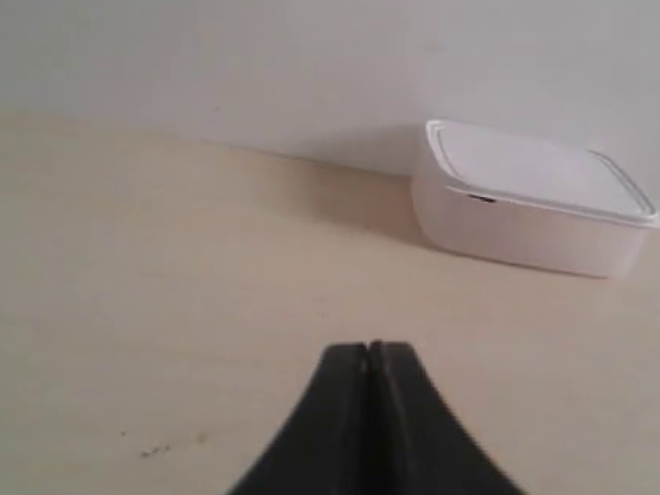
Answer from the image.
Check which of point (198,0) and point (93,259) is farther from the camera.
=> point (198,0)
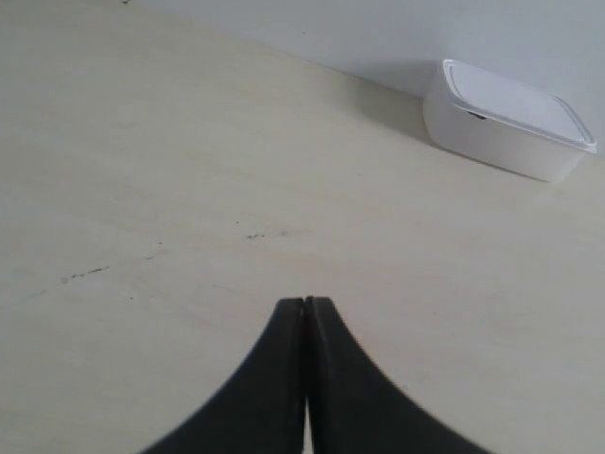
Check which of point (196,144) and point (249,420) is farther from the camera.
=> point (196,144)
